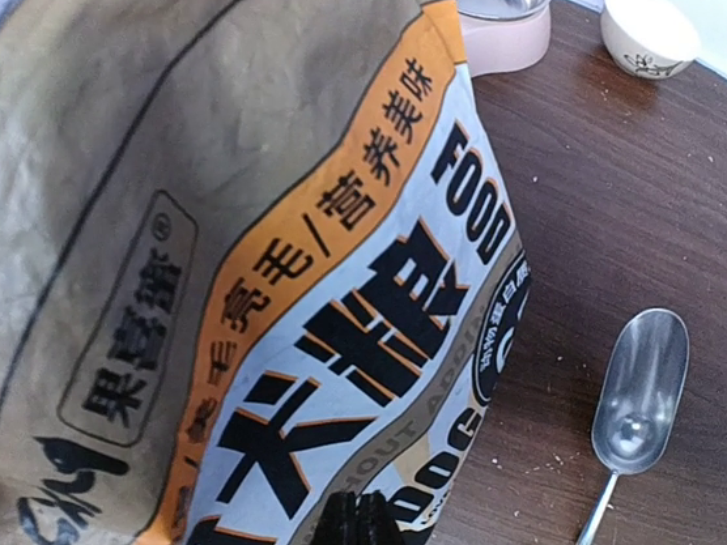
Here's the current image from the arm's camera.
### Is the spot at pixel (505, 94) nearer the camera than the spot at pixel (296, 328) is? Write 1 for yes and 0 for no.
0

### What distance is the spot at pixel (504, 89) from the camera at, in centimetres? A rough figure will do. Just the number.
39

### If I'm looking through this camera, how far away is the spot at pixel (555, 286), in centimetres? A rough figure will do. Just the number.
33

### Camera-to-spot at pixel (693, 465) range, in centimetres? A rough figure will do. Just the number.
27

### Less than 18 centimetres from the camera: is that where the spot at pixel (538, 179) is? Write 1 for yes and 0 for no.
0

### Let me check the distance from the spot at pixel (296, 328) to the spot at pixel (505, 94). Report lengths in centimetres. A rough figure will do. Just the number.
38

